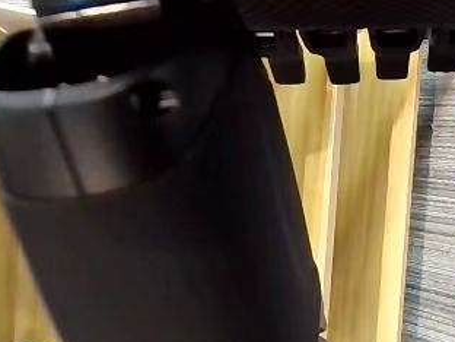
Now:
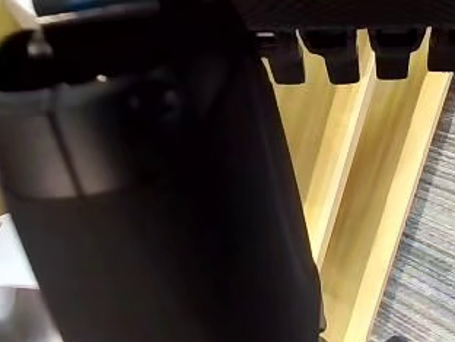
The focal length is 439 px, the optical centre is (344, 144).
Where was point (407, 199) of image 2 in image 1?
[402, 250]
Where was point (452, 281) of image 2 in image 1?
out of view
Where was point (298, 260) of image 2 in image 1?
on the gripper
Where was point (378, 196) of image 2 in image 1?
[374, 254]
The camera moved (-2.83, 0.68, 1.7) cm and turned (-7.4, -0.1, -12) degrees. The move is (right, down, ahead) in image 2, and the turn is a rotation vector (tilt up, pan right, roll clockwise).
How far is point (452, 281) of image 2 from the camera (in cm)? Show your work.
Match in image 1: out of view, so can't triangulate
Estimated depth ≈ 63.0 cm
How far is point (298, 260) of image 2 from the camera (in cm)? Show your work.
Match in image 1: it moves with the camera, so can't triangulate
Estimated depth ≈ 6.4 cm
